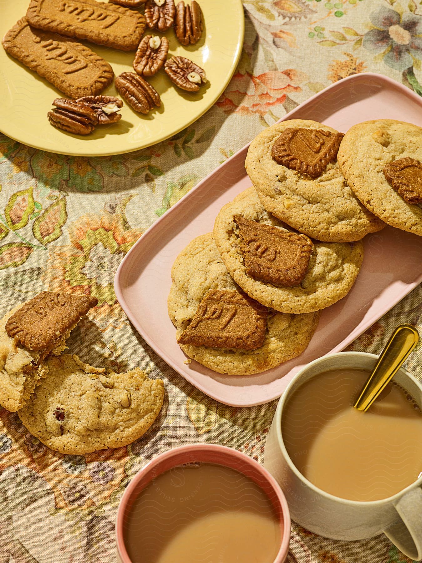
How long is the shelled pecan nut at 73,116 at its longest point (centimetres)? 3.1 centimetres
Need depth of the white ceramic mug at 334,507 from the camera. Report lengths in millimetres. 334 millimetres
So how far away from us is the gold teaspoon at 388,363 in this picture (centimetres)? 34.1 centimetres
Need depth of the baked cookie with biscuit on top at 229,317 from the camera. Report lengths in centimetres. 41.5 centimetres
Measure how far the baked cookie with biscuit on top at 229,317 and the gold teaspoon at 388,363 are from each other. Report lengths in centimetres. 10.7 centimetres
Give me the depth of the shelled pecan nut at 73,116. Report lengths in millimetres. 466 millimetres
